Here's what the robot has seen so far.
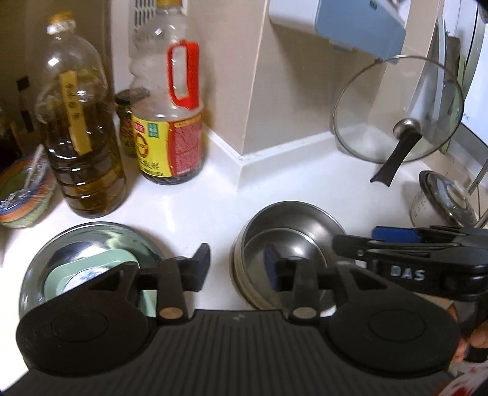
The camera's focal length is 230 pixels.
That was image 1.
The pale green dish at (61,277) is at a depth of 212mm.
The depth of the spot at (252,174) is 368mm.
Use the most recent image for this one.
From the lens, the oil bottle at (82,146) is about 220mm away.
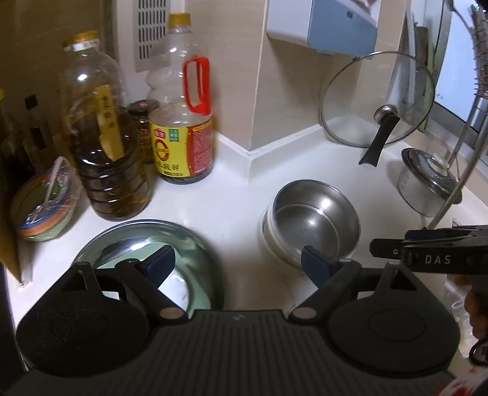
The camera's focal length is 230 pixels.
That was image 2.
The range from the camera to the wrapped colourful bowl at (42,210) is 248mm.
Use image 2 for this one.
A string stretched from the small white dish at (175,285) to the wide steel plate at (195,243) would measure 59mm.
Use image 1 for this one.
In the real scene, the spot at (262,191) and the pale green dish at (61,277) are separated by 337mm, point to point.
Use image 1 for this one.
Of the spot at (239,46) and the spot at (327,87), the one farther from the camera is the spot at (327,87).
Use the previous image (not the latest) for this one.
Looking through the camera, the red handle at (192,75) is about 263mm away.
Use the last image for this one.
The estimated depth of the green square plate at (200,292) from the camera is 252mm.
